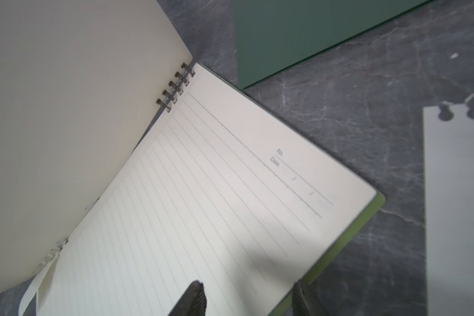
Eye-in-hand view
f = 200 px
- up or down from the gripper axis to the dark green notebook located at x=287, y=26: Up.
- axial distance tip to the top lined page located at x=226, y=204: 46 millimeters.
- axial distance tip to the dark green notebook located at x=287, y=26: 126 millimeters.
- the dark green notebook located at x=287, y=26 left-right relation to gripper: Right.
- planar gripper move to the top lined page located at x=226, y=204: 15 millimeters left, then 14 millimeters up.
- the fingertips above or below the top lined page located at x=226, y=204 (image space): Below.
